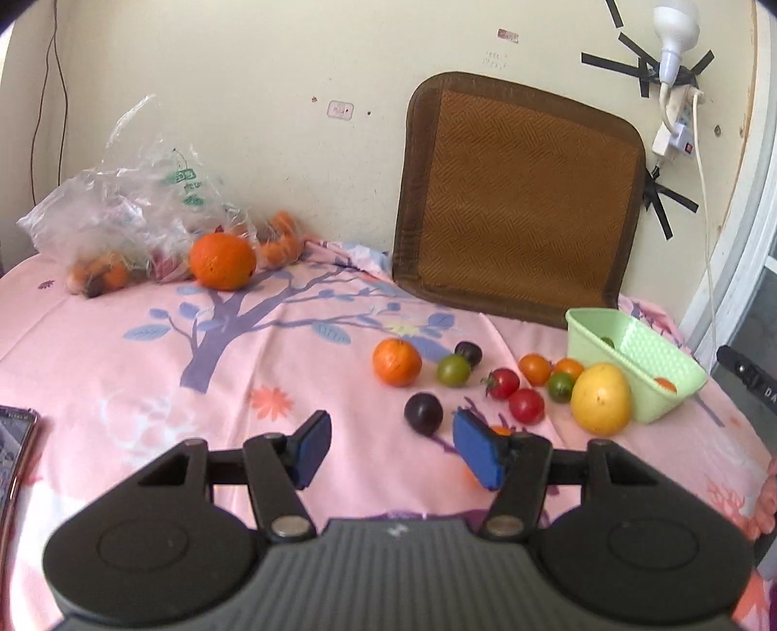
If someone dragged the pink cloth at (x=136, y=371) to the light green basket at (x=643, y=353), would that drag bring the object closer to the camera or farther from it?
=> farther
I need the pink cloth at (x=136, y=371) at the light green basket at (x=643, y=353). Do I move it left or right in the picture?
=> right
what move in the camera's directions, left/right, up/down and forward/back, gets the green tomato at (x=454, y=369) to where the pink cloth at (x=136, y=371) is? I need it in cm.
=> 24.8 cm to the left; 0.0 cm down; 7.0 cm back
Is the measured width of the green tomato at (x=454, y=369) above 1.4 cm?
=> yes
